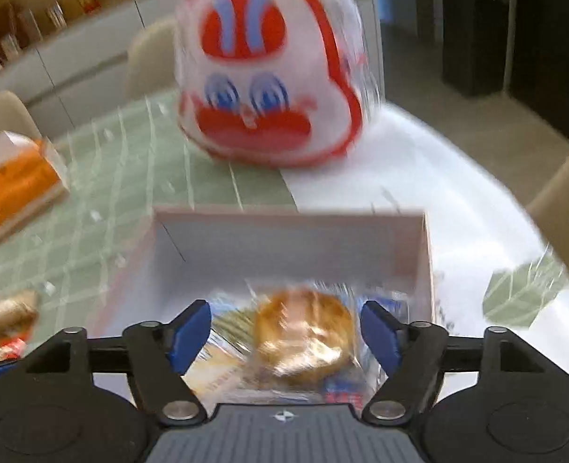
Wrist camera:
**Which sits in front relative to the camera, the round golden cake packet at pixel (304, 338) or the pink box at pixel (412, 263)? Tell me briefly.**
The nearer one is the round golden cake packet.

**Which sits in front relative to the camera, the orange tissue box at pixel (13, 184) or the surface at (242, 286)? Tell me briefly.**
The nearer one is the surface at (242, 286).

**Which sits in front relative to the camera, the surface at (103, 246) or the surface at (464, 281)? Tell me briefly.**
The nearer one is the surface at (464, 281).

**Which sits in front relative to the camera, the surface at (242, 336) or the surface at (458, 459)? Tell me briefly.**
The nearer one is the surface at (458, 459).

**Which sits in front relative to the camera, the surface at (230, 65) or the surface at (300, 370)? Tell me briefly.**
The nearer one is the surface at (300, 370).

**What's the 3D distance the orange tissue box at pixel (13, 184) to the surface at (300, 370), in cm? Tell me briefly.**
It's about 45.8 cm.

